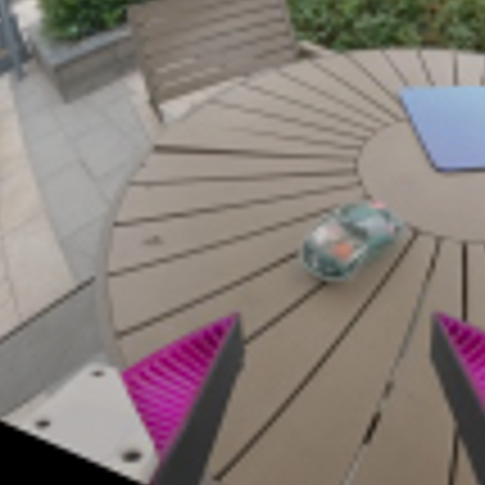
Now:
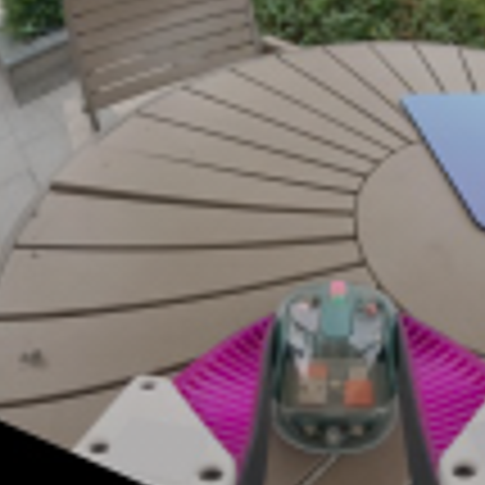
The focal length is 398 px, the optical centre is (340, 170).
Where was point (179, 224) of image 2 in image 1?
[248, 166]
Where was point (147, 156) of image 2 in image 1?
[222, 129]
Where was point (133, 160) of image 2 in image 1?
[213, 132]
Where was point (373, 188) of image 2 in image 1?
[371, 146]
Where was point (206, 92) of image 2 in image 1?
[260, 88]
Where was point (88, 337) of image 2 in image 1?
[191, 226]
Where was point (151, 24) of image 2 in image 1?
[205, 32]
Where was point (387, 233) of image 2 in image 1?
[376, 170]
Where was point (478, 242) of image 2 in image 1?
[433, 177]
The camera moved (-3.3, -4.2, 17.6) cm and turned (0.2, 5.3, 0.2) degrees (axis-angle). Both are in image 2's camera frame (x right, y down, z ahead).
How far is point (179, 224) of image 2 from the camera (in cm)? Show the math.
Match in image 1: (248, 166)
Lens distortion: too large to triangulate
Depth ≈ 26.9 cm
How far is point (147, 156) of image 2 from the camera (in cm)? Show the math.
Match in image 1: (222, 129)
Lens distortion: too large to triangulate
Depth ≈ 33.6 cm
